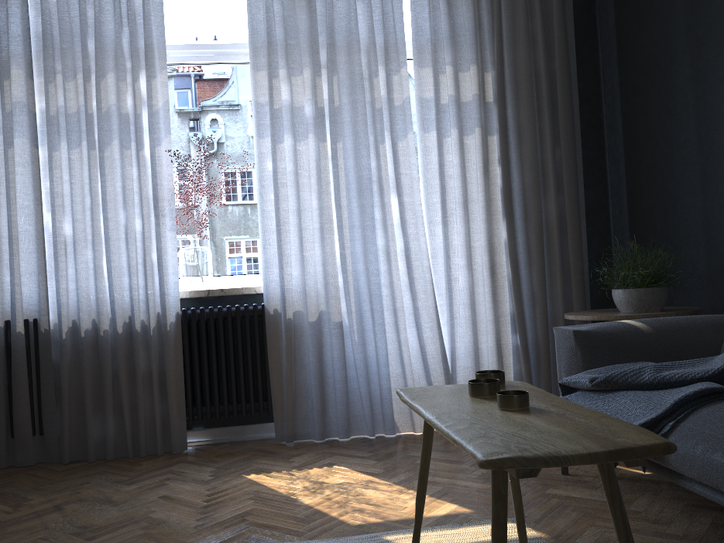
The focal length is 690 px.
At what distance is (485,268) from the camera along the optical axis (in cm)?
381

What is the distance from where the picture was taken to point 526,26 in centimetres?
382

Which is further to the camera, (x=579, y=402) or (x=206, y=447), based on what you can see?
(x=206, y=447)

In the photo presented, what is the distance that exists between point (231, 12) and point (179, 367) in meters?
2.08

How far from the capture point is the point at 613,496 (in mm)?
1149

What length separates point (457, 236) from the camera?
12.3 ft

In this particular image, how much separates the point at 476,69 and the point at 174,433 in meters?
2.54

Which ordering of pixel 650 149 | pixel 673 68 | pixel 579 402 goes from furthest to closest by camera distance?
pixel 650 149 > pixel 673 68 > pixel 579 402

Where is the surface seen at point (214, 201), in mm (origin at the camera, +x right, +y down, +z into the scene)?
(-856, -405, 3991)

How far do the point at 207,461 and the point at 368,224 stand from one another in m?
1.45

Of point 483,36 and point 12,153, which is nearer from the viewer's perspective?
point 12,153

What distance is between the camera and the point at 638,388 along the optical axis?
2248mm

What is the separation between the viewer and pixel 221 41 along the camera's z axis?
4018 millimetres

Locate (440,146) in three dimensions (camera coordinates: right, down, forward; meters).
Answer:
(0.42, -0.68, 3.74)

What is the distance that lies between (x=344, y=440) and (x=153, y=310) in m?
1.20

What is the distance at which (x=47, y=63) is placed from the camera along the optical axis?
3467 millimetres

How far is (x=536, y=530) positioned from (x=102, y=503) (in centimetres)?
170

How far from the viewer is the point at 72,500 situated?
110 inches

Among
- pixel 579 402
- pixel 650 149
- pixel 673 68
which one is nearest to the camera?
pixel 579 402

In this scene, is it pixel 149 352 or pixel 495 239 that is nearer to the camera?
pixel 149 352

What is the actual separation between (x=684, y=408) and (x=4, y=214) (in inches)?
127

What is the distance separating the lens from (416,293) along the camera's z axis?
144 inches

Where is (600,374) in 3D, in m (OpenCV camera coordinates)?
(0.86, 0.37, 2.47)
